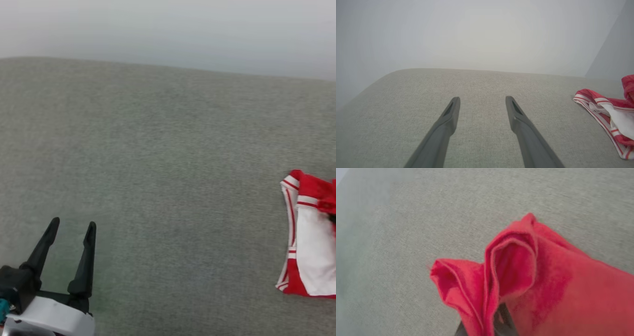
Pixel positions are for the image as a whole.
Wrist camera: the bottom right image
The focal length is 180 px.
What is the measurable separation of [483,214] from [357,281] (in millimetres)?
221

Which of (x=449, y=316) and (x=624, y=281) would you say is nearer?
(x=624, y=281)

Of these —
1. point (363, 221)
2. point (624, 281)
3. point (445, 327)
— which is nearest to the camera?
point (624, 281)

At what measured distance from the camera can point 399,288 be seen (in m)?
0.234

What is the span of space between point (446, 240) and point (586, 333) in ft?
0.577

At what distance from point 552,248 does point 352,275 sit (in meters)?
0.300

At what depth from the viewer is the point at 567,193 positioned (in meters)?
0.202

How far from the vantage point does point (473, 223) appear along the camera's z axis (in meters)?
0.227

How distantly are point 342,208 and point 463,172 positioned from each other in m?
0.290

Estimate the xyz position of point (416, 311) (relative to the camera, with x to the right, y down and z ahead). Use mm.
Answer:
(-82, 71, 212)

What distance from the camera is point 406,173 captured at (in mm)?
335

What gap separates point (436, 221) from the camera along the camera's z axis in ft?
0.827

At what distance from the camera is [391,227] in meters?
0.285

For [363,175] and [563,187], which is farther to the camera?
[363,175]

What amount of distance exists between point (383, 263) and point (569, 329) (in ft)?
0.818

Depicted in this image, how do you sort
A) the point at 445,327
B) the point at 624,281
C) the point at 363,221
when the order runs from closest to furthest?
the point at 624,281, the point at 445,327, the point at 363,221

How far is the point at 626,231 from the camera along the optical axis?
0.165 metres

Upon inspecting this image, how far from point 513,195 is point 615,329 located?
168 millimetres

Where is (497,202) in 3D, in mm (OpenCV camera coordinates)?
(15, -60, 228)

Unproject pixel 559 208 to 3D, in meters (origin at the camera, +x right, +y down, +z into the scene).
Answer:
(0.078, -0.046, 0.197)

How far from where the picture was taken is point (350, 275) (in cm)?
29.0

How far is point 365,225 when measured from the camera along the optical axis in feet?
1.041

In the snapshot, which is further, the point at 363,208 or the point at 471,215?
the point at 363,208
